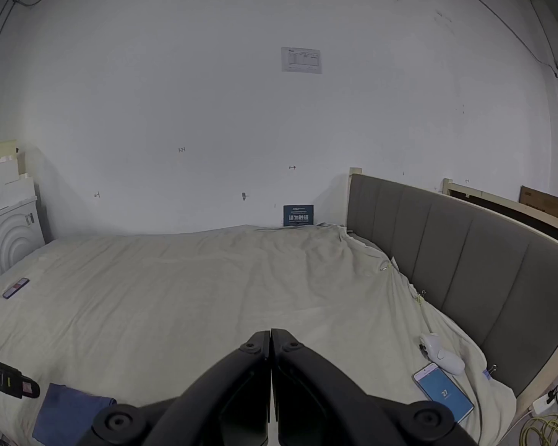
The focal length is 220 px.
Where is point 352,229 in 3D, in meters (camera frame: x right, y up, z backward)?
(0.378, -0.029, -1.077)

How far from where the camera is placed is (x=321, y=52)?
3.289ft

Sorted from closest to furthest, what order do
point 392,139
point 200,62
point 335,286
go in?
point 335,286, point 200,62, point 392,139

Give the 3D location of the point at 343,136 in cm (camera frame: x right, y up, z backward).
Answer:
(37.3, 50.1, -116.4)

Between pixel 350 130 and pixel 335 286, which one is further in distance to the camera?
pixel 350 130

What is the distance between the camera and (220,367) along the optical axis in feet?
0.218

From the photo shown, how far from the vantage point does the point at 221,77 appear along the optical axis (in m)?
0.995

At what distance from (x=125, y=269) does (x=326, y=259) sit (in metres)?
0.784

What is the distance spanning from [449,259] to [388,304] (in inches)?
8.00

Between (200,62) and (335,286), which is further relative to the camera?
(200,62)

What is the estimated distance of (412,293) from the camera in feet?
1.712

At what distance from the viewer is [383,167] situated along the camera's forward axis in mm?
1238

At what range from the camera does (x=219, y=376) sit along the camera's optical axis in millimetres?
61

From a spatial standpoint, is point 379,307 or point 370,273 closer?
point 379,307

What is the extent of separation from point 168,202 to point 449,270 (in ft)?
4.324

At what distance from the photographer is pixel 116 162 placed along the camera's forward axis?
3.428 feet

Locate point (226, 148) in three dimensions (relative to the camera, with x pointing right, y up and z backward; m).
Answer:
(-0.281, 0.406, -1.119)

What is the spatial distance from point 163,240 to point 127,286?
1.496 ft

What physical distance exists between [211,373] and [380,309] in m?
0.550

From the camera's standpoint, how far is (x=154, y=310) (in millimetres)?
504

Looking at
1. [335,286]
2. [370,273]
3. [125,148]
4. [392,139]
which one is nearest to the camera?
[335,286]

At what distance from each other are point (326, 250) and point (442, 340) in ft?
1.813

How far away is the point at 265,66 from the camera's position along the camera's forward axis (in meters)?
1.003
